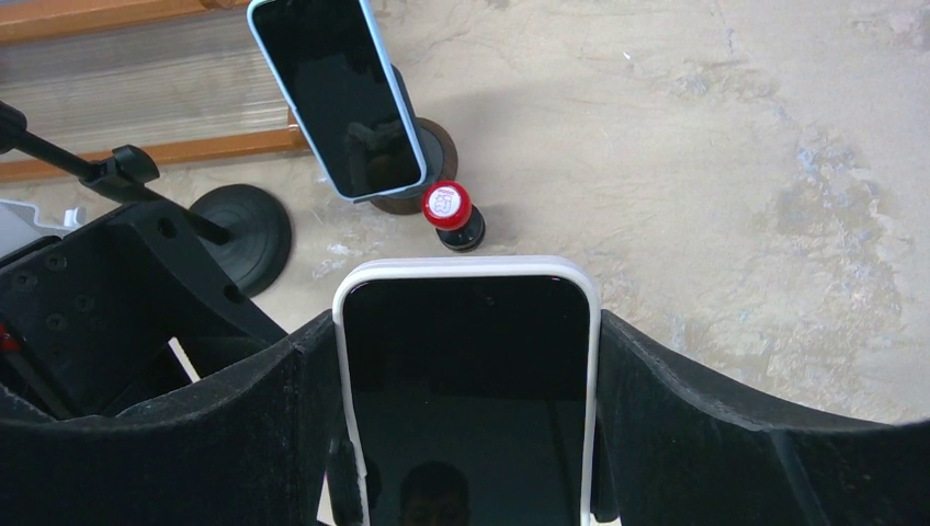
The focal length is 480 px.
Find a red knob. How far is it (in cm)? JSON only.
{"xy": [446, 202], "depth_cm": 34.3}
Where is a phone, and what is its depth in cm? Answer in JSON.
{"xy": [318, 37], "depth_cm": 29.9}
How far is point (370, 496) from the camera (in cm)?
15.3
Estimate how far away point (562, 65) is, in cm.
43.5
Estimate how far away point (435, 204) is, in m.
0.344
